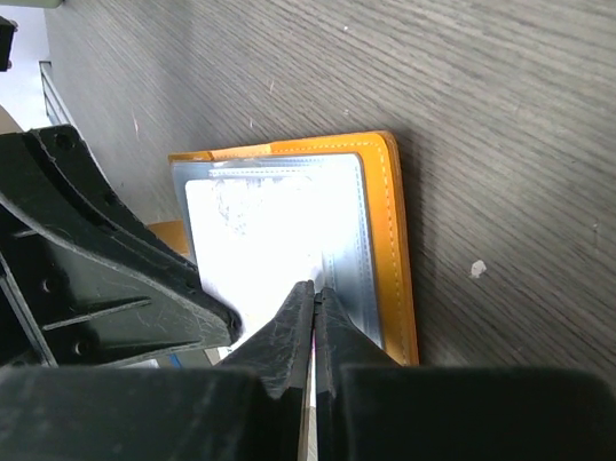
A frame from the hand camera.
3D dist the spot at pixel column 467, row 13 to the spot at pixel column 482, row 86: 1.6 cm
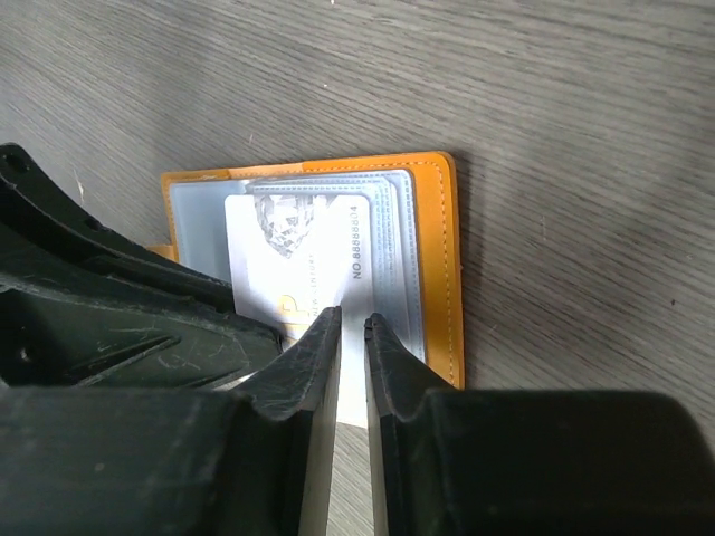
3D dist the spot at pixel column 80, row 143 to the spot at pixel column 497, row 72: 27.4 cm
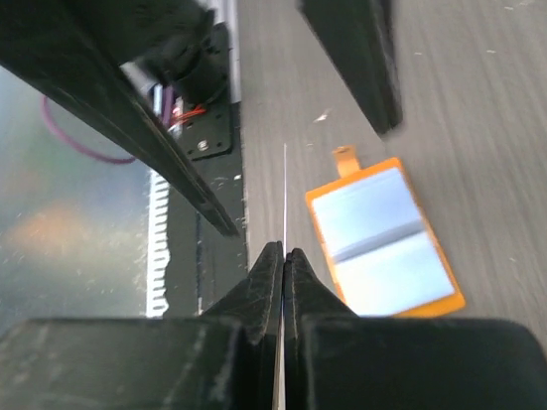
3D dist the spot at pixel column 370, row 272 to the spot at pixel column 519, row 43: 28.0 cm
